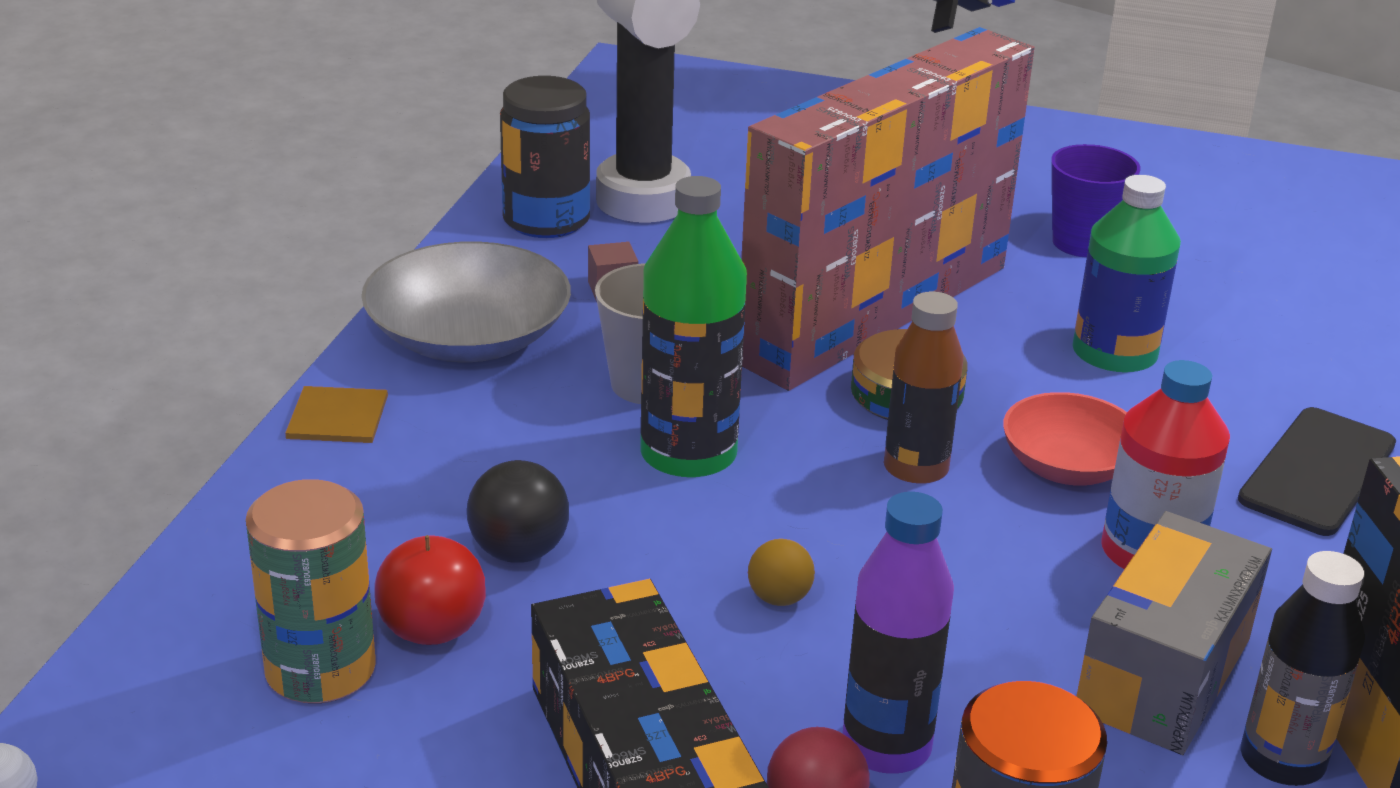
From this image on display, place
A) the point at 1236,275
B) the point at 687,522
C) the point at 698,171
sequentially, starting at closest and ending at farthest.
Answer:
the point at 687,522, the point at 1236,275, the point at 698,171

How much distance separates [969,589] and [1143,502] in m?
0.125

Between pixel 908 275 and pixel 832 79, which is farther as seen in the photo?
pixel 832 79

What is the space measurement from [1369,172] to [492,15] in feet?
8.784

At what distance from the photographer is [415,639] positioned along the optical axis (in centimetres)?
113.6

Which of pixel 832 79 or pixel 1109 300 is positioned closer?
pixel 1109 300

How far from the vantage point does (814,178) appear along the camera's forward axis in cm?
132.4

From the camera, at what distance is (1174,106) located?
2623mm

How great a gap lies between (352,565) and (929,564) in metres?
0.327

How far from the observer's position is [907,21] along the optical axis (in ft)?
13.710

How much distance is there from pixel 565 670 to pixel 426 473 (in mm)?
307

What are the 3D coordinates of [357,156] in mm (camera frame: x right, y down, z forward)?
(-644, -447, 3524)

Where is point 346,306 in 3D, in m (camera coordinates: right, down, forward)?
(-0.578, -0.143, 3.063)

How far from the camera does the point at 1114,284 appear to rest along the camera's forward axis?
1.414 meters

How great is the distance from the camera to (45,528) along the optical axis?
254.6cm

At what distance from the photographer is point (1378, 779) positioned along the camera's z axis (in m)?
1.067

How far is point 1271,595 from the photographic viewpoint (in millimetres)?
1227

